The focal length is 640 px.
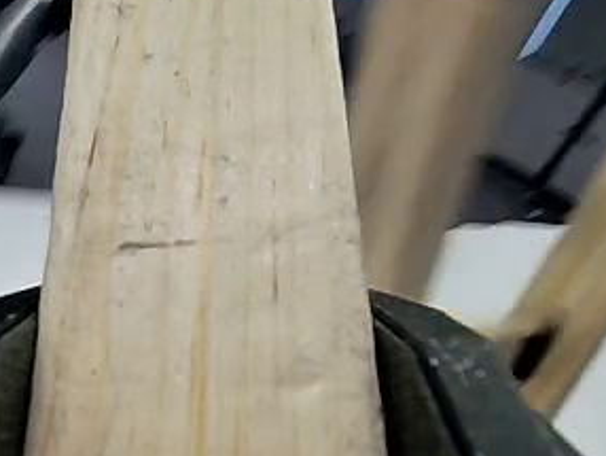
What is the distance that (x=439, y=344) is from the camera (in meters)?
0.074

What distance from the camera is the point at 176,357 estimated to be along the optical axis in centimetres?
7.3

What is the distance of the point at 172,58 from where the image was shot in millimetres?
94

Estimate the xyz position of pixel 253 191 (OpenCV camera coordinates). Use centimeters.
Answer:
(-0.7, -0.5, 8.5)

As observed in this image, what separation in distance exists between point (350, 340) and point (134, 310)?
2.6 centimetres

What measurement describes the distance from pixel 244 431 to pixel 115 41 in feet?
0.197

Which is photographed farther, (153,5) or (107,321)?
(153,5)

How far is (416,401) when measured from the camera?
2.70 inches

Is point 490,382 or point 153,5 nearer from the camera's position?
point 490,382

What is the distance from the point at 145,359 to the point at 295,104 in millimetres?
42

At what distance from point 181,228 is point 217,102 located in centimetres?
2.0

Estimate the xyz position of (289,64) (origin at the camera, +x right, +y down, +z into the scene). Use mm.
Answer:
(-2, -24, 96)

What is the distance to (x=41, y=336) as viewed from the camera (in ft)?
0.239

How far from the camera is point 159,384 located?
0.232 ft

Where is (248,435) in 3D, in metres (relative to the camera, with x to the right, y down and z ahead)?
(-0.006, 0.023, 0.069)

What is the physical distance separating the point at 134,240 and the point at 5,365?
0.022 meters

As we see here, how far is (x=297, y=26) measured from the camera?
3.92 inches

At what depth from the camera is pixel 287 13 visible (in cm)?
10.0

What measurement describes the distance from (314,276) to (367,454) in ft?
0.073

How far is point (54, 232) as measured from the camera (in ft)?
0.259
